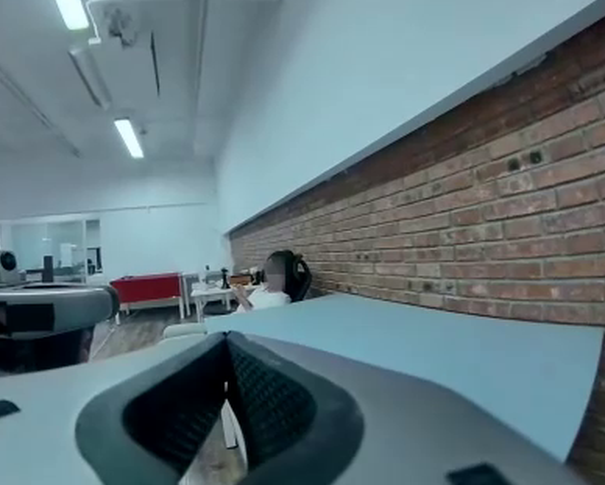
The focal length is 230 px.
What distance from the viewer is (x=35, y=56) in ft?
3.06

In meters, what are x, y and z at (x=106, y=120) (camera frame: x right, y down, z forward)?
(-2.829, -1.826, 2.432)

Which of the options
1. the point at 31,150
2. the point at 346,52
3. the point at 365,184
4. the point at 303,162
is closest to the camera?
the point at 346,52

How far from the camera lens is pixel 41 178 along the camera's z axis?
258.4 centimetres

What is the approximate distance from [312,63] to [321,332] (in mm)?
1298

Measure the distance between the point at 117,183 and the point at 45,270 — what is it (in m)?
2.23

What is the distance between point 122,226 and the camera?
3.42 metres

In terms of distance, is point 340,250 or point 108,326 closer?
point 340,250

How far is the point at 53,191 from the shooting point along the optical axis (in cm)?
274.4

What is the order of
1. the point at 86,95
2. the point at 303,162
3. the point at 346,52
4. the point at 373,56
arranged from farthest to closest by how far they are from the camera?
the point at 86,95 → the point at 303,162 → the point at 346,52 → the point at 373,56

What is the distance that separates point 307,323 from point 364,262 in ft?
1.52

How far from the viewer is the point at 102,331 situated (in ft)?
8.18

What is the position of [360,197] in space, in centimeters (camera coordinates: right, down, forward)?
(29.9, -22.2, 121.5)

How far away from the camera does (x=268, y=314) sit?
112.5cm

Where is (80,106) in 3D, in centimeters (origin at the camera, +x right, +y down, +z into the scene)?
(-288.6, -183.7, 193.2)

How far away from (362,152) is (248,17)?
1.78 m

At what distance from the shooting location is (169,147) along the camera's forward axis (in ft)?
11.87

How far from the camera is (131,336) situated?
251.4 cm

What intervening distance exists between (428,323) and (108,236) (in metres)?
4.59

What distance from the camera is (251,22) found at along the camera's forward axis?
1589mm

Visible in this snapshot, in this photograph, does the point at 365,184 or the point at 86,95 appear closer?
the point at 365,184

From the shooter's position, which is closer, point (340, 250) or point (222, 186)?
point (340, 250)

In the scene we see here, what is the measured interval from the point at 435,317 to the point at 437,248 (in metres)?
0.24
